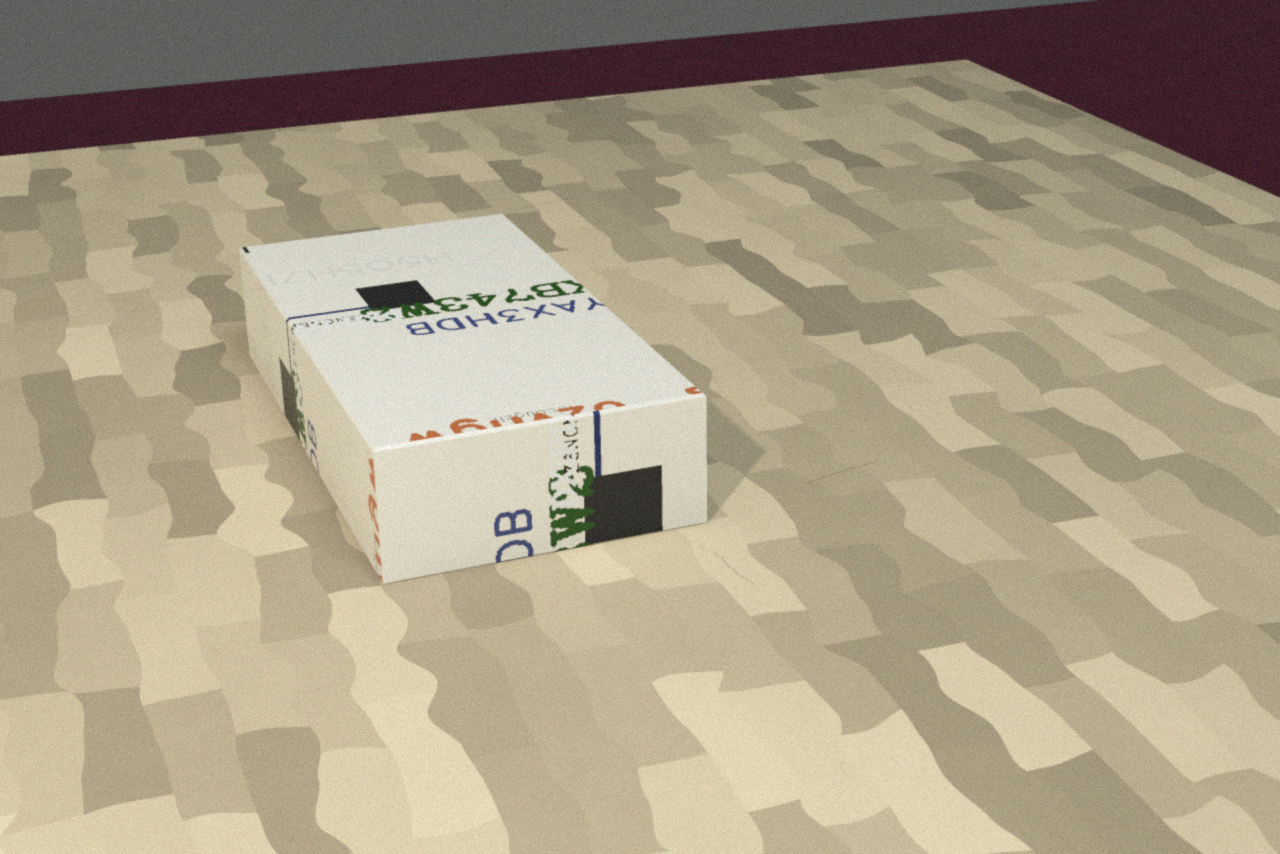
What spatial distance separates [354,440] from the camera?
1.618 feet

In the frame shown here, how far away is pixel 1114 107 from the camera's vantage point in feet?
15.24

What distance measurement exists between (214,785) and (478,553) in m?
0.11

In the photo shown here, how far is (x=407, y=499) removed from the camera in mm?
482

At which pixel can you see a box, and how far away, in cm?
(470, 396), 50.4 cm

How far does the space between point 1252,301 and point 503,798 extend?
1.229 feet

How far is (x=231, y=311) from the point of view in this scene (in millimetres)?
675

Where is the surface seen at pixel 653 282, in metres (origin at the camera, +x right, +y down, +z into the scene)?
(0.005, -0.051, 0.695)

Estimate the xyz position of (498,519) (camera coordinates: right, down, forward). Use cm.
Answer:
(-3.6, 2.3, 49.4)

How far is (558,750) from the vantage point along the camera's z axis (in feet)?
1.38

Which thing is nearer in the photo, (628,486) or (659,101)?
(628,486)

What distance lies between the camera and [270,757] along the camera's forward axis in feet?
1.37

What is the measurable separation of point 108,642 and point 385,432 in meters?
0.08

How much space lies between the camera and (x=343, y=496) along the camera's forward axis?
1.705 ft

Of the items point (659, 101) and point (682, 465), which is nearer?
point (682, 465)

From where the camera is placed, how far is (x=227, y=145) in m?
0.87

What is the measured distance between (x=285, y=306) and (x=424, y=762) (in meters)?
0.19

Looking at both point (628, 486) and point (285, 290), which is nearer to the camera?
point (628, 486)
